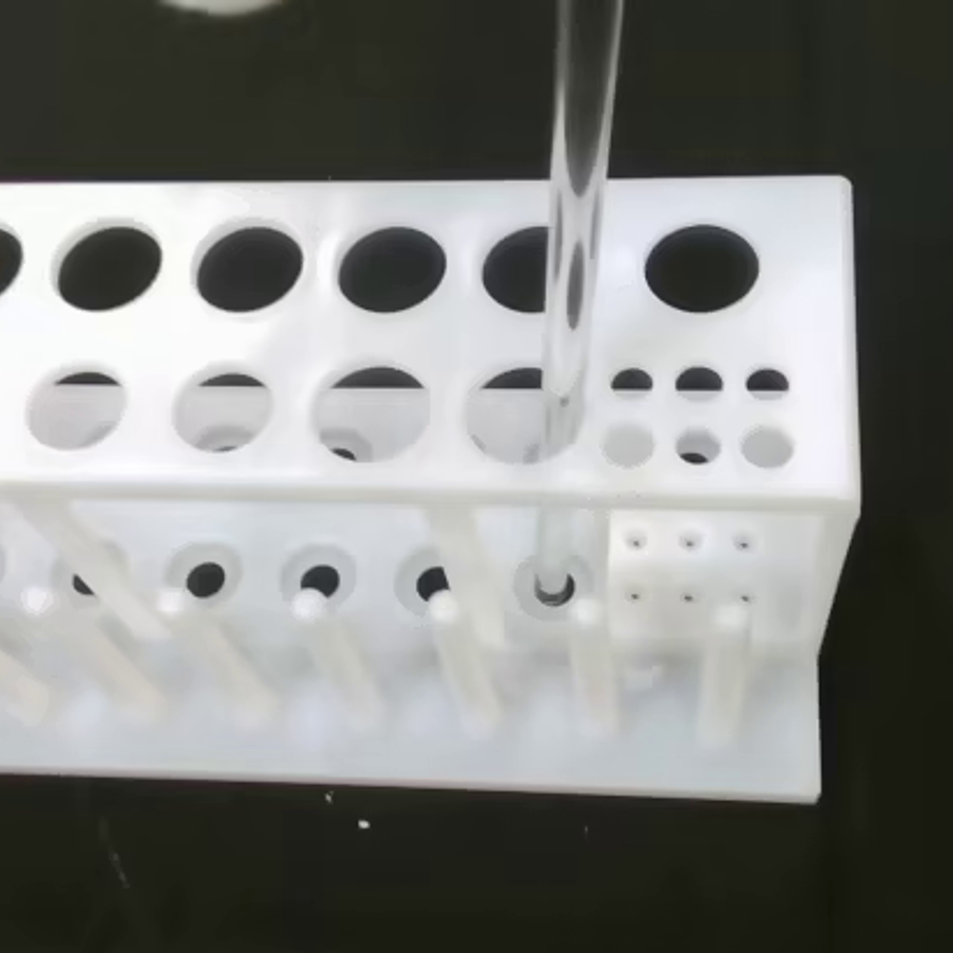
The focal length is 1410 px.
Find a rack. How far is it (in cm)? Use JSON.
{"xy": [817, 304], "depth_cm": 26.3}
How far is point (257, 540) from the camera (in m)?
0.348
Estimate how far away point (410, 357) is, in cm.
26.6
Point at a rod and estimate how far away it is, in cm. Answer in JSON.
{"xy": [581, 234], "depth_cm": 20.8}
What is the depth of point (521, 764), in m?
0.318
